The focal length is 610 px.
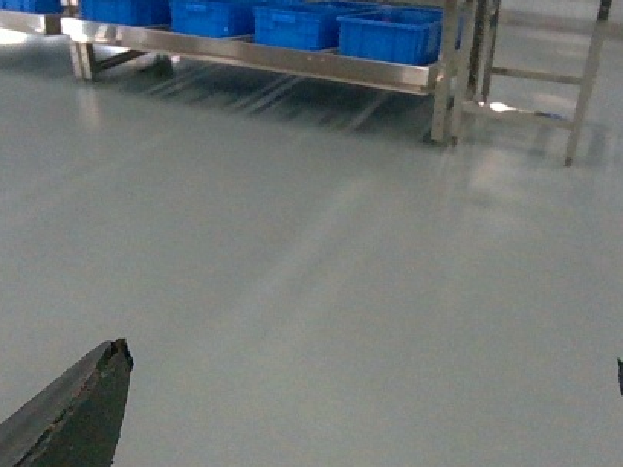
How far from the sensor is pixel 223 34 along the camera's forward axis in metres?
2.68

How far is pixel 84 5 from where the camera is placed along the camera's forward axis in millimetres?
2923

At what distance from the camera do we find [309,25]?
249.0 cm

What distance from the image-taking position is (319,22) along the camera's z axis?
2.47 m

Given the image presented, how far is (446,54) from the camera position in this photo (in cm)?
237.0

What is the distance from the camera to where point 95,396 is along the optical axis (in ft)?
0.28

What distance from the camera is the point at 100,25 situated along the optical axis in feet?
9.52

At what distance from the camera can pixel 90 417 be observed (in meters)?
0.09
